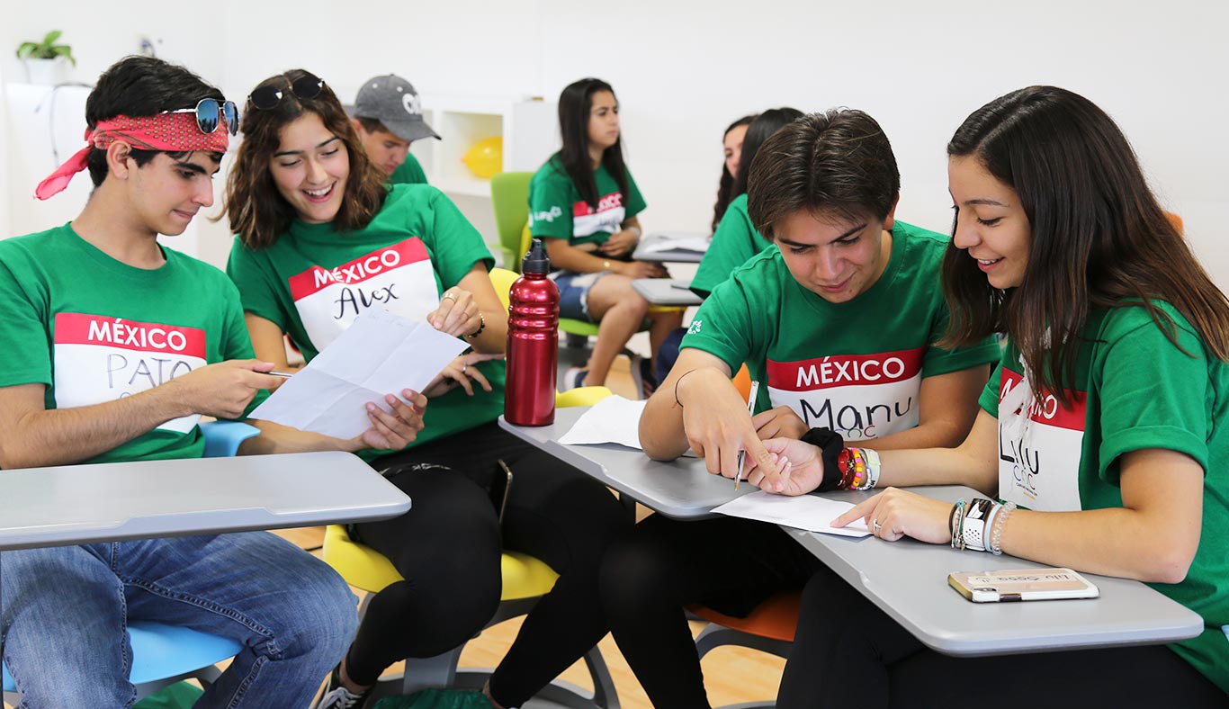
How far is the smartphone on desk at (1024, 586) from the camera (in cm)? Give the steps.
Edges: (951, 588), (1092, 583)
Real size ≈ 14.5 cm
Apparent size = √((1092 - 951)² + (588 - 583)²) = 141 px
Focal length ≈ 1110 px
Depth = focal length · real size / apparent size = 1110 · 14.5 / 141 = 114.1 cm
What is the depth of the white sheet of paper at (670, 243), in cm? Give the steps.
Edges: (640, 243), (709, 243)
Real size ≈ 23.9 cm
Apparent size = 709 - 640 = 69 px
Depth = focal length · real size / apparent size = 1110 · 23.9 / 69 = 384.5 cm
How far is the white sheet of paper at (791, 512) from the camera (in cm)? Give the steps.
Edges: (721, 505), (871, 534)
Real size ≈ 19.3 cm
Apparent size = √((871 - 721)² + (534 - 505)²) = 153 px
Depth = focal length · real size / apparent size = 1110 · 19.3 / 153 = 140.0 cm
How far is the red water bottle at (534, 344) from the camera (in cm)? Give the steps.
Edges: (535, 239), (528, 427)
Real size ≈ 30.2 cm
Apparent size = √((535 - 528)² + (427 - 239)²) = 188 px
Depth = focal length · real size / apparent size = 1110 · 30.2 / 188 = 178.3 cm
